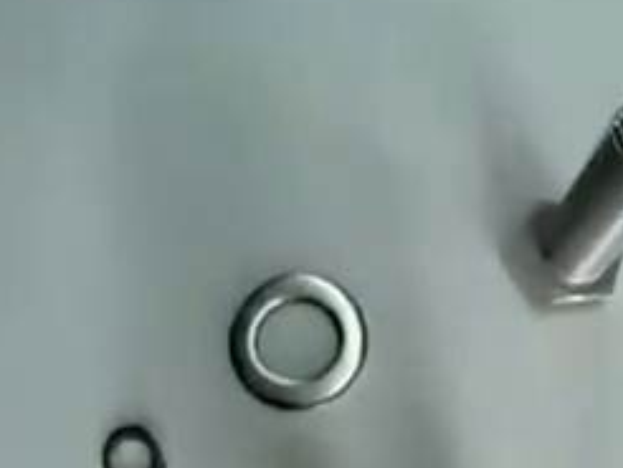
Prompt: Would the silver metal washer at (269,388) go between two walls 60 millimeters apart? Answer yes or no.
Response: yes

